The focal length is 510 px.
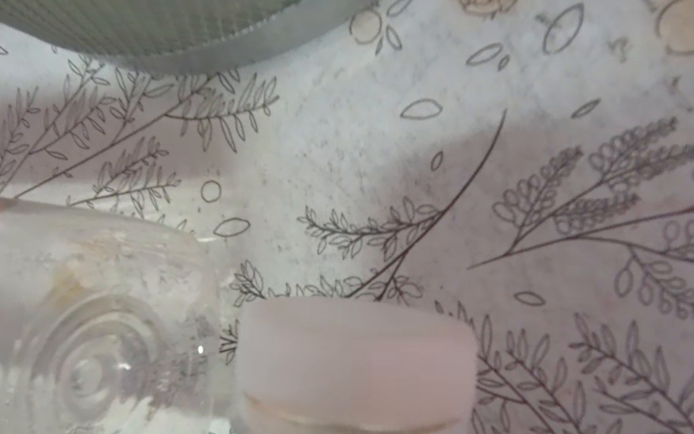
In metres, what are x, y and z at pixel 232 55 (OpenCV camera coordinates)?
(-0.028, -0.035, 0.129)

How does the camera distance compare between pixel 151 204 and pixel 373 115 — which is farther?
pixel 151 204

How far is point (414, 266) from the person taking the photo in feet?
0.383

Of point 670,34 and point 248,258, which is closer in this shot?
point 670,34

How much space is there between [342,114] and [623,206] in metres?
0.064

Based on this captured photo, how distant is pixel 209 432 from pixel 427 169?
0.288 feet

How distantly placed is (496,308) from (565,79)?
0.045 metres

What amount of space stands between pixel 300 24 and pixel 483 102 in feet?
0.145

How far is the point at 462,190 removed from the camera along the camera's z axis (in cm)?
11.4

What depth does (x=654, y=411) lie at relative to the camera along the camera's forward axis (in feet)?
0.314

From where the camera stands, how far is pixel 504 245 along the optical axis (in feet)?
0.359

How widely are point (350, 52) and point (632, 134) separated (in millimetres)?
64

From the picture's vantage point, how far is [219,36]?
118 millimetres

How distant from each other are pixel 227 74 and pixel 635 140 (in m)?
0.098

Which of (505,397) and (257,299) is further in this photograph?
(257,299)

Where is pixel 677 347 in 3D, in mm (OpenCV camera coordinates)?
(63, 23, 95)

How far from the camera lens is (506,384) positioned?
107mm

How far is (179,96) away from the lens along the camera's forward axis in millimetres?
147

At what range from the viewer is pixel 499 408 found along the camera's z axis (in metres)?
0.106

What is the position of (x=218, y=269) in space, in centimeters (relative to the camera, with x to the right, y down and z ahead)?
(-3.5, 1.4, 13.7)

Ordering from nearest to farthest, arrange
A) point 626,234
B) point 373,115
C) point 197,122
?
point 626,234, point 373,115, point 197,122

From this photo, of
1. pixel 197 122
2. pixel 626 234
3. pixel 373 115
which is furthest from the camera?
pixel 197 122

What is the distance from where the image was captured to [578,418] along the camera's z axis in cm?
10.1
